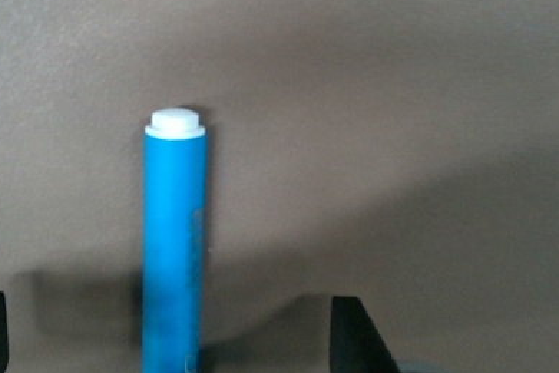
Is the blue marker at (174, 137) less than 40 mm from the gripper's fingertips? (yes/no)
no
